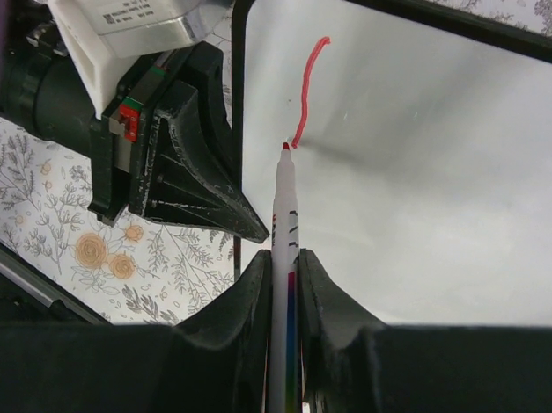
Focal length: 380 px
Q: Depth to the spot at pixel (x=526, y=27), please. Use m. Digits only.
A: 0.336
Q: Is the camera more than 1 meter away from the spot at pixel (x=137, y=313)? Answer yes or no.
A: no
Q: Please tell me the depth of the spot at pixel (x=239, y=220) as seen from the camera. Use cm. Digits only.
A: 23.7
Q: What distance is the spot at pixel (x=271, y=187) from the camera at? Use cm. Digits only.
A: 21.7
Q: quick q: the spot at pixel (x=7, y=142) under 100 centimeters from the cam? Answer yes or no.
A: yes
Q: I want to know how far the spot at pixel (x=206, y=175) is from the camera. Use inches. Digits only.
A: 7.9
